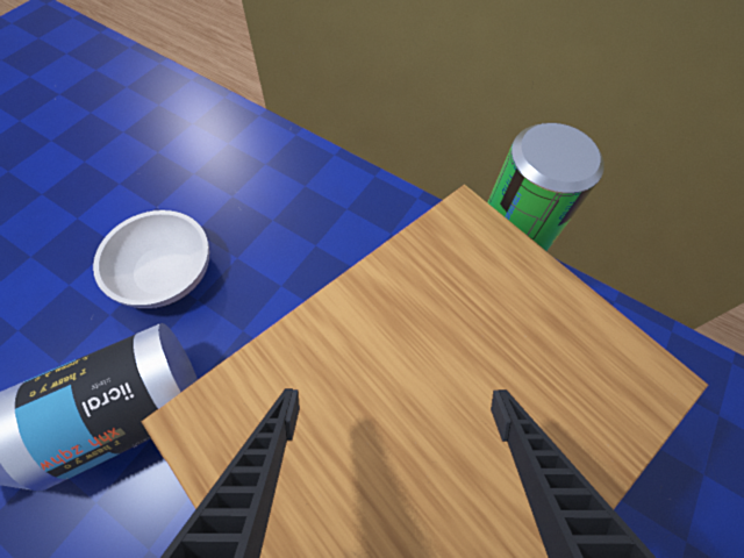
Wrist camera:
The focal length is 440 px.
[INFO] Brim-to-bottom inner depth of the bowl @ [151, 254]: 0.022 m
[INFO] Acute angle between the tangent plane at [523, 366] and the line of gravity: 90°
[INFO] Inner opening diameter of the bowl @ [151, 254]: 0.077 m
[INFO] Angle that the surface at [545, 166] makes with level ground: 0°
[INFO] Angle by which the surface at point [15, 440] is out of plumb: 69°
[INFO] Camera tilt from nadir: 28°
